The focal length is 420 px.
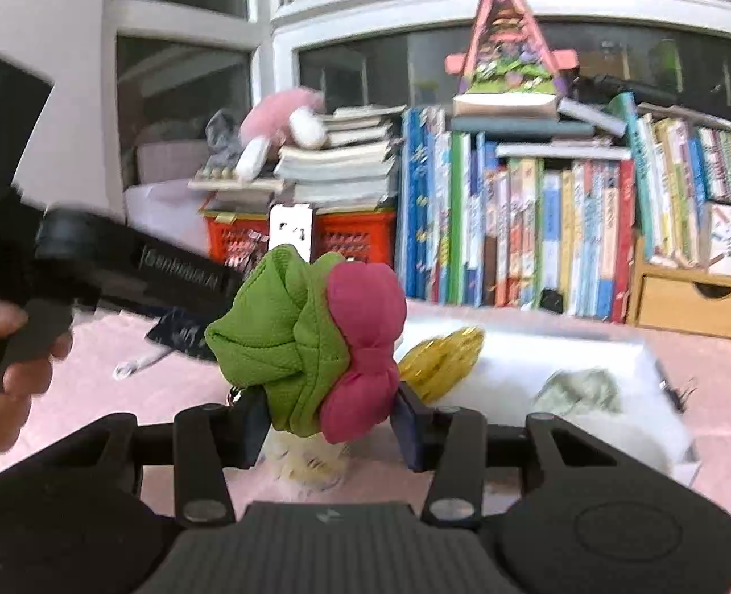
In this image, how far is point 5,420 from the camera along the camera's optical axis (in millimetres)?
116

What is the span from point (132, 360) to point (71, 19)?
0.545m

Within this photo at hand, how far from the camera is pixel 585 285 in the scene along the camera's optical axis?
58.3 centimetres

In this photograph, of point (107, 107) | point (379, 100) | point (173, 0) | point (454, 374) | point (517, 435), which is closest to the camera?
point (517, 435)

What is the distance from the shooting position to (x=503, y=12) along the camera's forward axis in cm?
55.9

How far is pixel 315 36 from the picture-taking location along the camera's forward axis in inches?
32.36

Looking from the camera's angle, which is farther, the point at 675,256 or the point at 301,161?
the point at 301,161

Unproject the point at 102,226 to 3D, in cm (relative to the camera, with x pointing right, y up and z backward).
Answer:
(-8.3, 2.2, -11.5)

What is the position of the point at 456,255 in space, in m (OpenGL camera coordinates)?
(0.140, 0.064, -0.641)

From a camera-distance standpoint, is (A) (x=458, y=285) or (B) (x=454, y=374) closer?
(B) (x=454, y=374)

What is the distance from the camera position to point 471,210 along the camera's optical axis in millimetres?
614

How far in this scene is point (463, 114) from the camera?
23.22 inches

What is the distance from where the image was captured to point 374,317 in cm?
12.1

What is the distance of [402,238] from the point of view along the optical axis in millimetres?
648

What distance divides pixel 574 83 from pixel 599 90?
0.143 feet

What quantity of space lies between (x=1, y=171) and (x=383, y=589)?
158 mm

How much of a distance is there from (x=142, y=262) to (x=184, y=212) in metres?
0.681

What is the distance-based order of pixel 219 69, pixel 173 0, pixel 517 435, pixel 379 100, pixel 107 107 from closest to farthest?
pixel 517 435 < pixel 107 107 < pixel 173 0 < pixel 219 69 < pixel 379 100

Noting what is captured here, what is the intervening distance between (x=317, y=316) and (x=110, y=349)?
19.87 inches

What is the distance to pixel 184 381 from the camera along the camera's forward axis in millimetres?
423

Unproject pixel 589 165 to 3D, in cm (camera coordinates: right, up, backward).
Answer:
(32.4, 18.4, -52.9)
